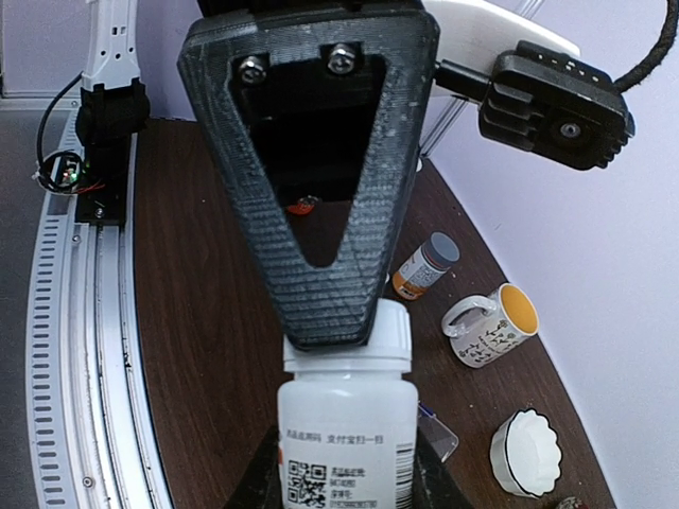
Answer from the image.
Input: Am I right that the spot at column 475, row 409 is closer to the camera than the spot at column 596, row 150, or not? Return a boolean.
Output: False
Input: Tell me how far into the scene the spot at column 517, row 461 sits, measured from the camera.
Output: 434 mm
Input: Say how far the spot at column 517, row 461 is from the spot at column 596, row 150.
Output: 512 mm
